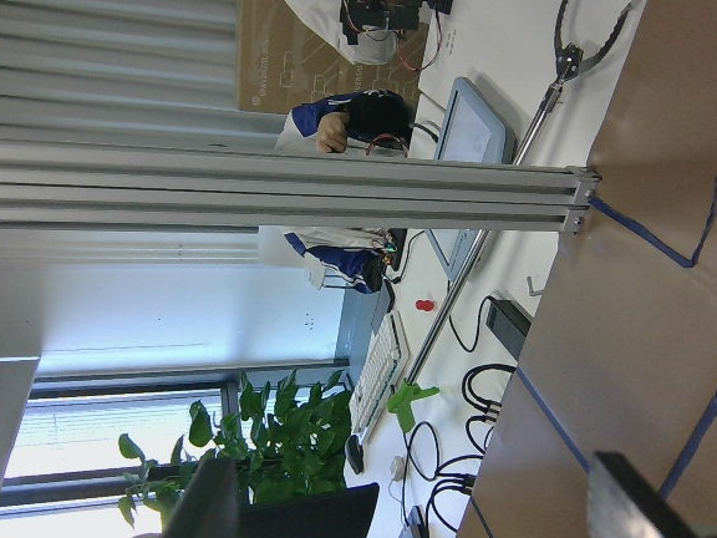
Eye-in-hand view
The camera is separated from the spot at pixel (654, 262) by 20.2 inches.
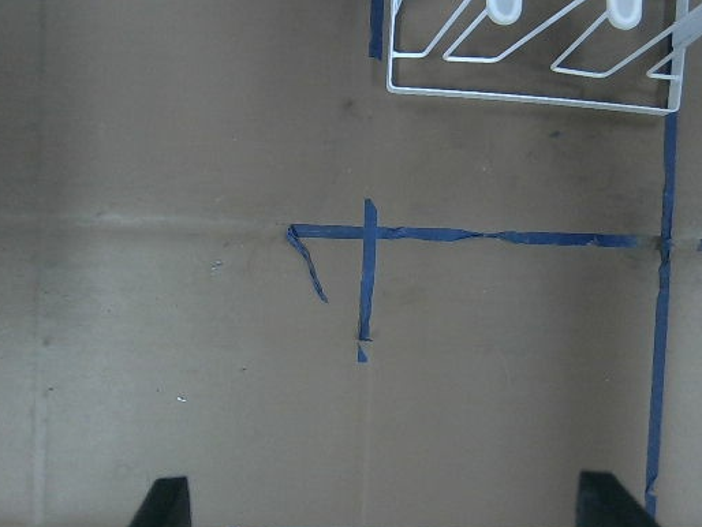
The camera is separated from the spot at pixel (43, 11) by 18.5 inches.
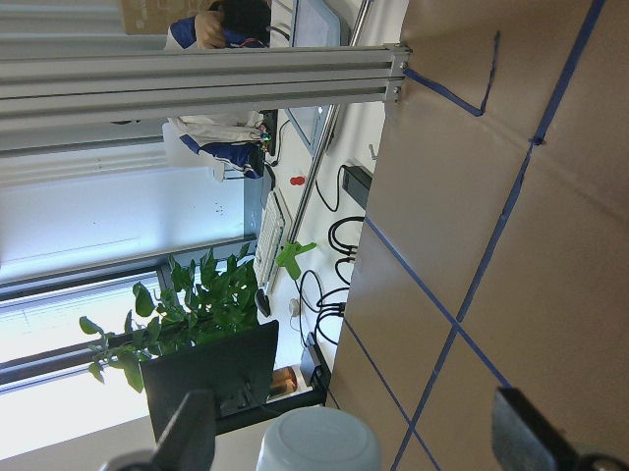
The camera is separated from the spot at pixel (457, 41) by 19.1 inches.
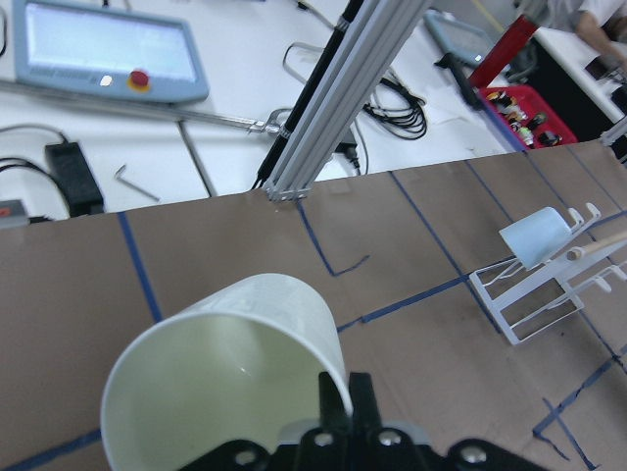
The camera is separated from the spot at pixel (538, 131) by 54.2 inches.
